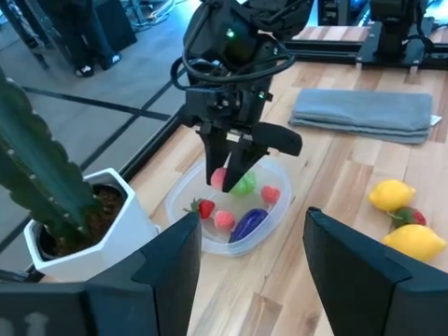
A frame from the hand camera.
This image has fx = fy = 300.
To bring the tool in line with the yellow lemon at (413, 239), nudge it right.
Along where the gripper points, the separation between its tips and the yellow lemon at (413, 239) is 0.21m.
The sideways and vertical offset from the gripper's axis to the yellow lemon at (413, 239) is 0.21m to the right and 0.14m down.
